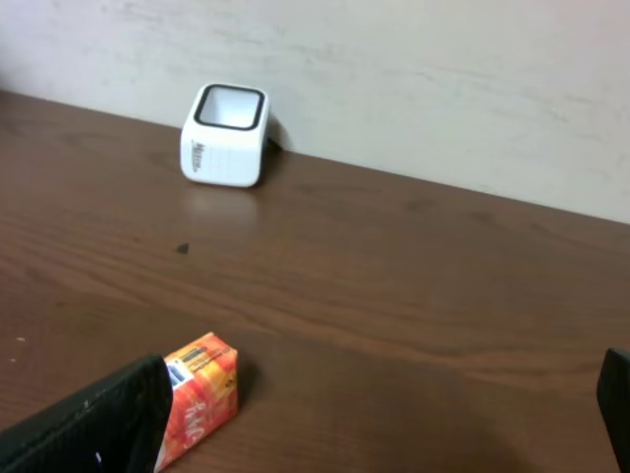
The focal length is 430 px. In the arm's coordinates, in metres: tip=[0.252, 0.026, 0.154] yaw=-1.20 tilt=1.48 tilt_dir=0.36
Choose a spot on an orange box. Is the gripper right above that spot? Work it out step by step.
Orange box: at (202, 363)
Spot straight below the gripper: below the picture
Offset right in the picture: about -0.078 m
Offset up in the picture: about 0.094 m
Picture right, in the arm's axes = (cos(yaw), sin(yaw)) = (cos(-1.20), sin(-1.20)) = (0.362, -0.932)
Picture up, in the arm's axes = (-sin(yaw), cos(yaw)) = (0.932, 0.362)
Move = offset right * picture right + offset up * picture up = -0.078 * (0.362, -0.932) + 0.094 * (0.932, 0.362) = (0.059, 0.107) m
New position = tip + move = (0.252, 0.026) + (0.059, 0.107) = (0.311, 0.133) m
Length of the move = sqrt(0.059^2 + 0.107^2) = 0.122 m
Lined up (within 0.02 m)? 0.122 >= 0.02, so no
